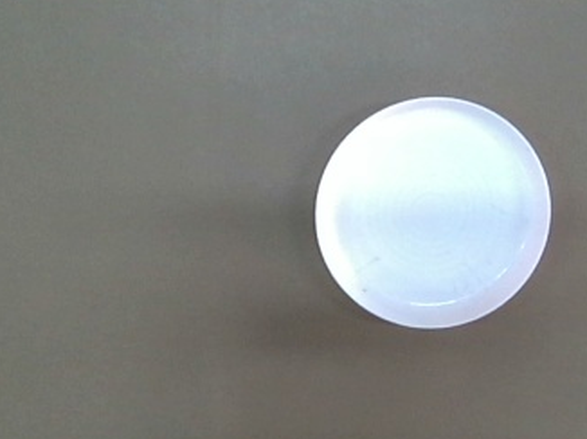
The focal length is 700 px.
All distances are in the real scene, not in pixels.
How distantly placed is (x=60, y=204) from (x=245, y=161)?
156 millimetres

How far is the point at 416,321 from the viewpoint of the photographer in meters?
0.558

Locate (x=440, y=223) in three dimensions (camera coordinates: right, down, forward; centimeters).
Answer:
(11.8, 0.4, 55.3)

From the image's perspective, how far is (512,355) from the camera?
0.576 meters

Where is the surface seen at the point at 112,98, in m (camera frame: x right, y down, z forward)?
(-0.142, -0.096, 0.563)

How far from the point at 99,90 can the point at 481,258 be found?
0.332 m

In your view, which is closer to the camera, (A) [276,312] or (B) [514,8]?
(B) [514,8]

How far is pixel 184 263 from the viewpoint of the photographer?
0.582 meters

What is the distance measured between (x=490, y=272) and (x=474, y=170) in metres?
0.085

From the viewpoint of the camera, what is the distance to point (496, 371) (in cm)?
57.9

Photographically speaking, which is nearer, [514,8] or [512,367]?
[514,8]

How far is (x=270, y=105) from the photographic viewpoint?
1.819 feet

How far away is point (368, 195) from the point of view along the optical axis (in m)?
0.552

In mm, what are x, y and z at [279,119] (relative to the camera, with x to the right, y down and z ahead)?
(-10, -79, 556)

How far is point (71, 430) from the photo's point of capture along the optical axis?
2.016 ft

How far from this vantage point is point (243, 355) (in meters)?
0.592

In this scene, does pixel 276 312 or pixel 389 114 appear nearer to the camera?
pixel 389 114

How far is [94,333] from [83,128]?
171mm

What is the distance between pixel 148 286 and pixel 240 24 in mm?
226

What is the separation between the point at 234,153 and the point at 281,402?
21.5 centimetres

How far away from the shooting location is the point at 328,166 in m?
0.541
